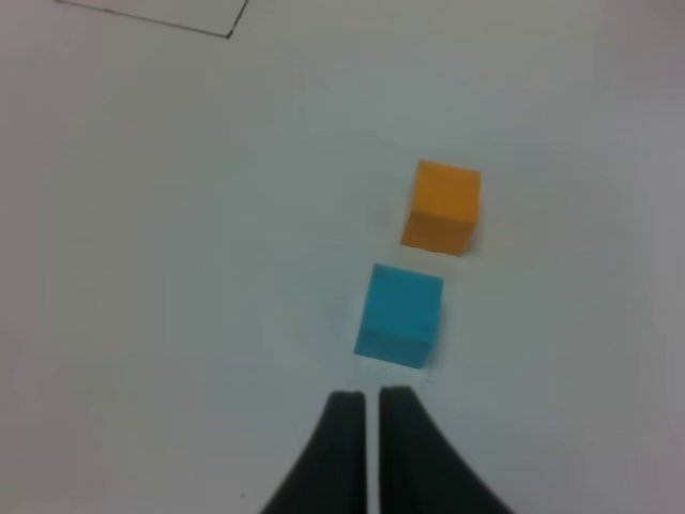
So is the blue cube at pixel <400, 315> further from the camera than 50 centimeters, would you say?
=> no
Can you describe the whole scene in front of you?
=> Two cubes, one orange and one blue, sit near each other on a smooth, pale grey surface. My dark gripper fingers reach in from the bottom of the view, just below the blue cube. Thin dark lines meet at a corner on the surface near the top left.
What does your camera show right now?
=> I see an orange cube and a blue cube on a pale, plain surface, with the dark fingers of my gripper at the bottom edge.
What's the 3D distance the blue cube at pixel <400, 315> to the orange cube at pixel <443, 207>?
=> About 7.8 centimeters.
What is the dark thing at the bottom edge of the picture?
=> My gripper's fingers
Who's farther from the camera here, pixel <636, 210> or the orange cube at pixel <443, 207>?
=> Pixel <636, 210> sits farther back.
